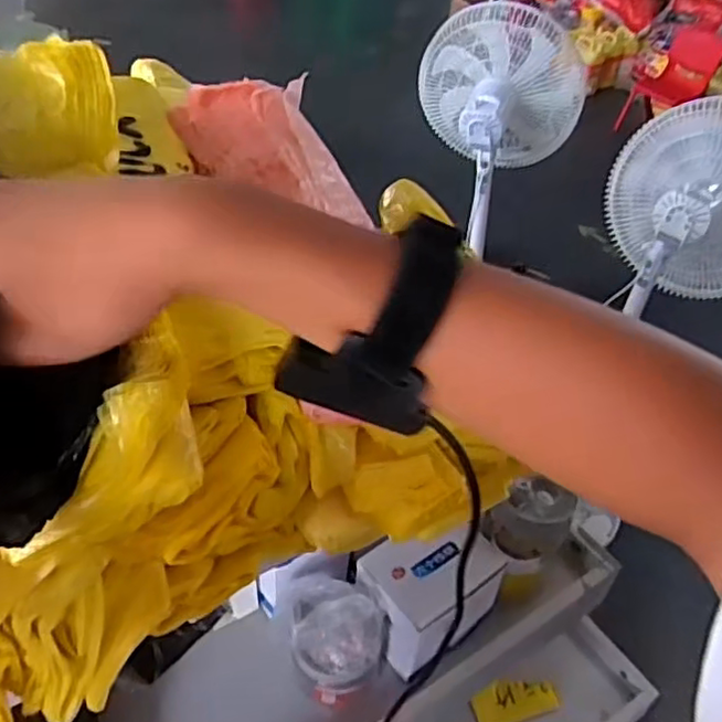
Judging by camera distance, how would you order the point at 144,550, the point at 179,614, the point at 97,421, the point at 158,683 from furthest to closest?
1. the point at 158,683
2. the point at 179,614
3. the point at 144,550
4. the point at 97,421

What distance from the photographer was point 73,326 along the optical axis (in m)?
0.250

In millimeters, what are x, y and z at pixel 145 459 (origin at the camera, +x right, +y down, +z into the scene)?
(-90, 41, 295)

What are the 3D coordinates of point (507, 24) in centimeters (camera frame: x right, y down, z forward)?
(36.9, -84.7, 179.9)

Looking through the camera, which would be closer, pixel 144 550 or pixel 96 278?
pixel 96 278

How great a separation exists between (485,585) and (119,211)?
577 millimetres

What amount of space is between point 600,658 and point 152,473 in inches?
40.31

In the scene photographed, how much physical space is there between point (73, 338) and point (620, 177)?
1684mm

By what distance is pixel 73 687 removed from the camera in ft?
1.167

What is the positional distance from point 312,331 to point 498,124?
168.2cm

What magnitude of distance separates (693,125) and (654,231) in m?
0.252

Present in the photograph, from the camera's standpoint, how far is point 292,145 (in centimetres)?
50.5

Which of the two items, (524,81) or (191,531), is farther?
(524,81)

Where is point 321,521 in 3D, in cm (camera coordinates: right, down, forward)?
(-2.3, 9.2, 40.7)

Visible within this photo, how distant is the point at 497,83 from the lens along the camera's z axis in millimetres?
1877

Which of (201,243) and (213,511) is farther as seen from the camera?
(213,511)

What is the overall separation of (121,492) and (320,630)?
386 mm

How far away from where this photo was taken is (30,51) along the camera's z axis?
42.6 cm

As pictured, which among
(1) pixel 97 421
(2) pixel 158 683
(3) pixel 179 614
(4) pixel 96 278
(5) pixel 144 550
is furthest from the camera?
(2) pixel 158 683

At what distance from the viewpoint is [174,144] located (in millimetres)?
498

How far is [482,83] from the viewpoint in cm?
187.2

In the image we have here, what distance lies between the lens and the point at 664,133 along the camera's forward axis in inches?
63.32

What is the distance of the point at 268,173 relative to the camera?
0.478m
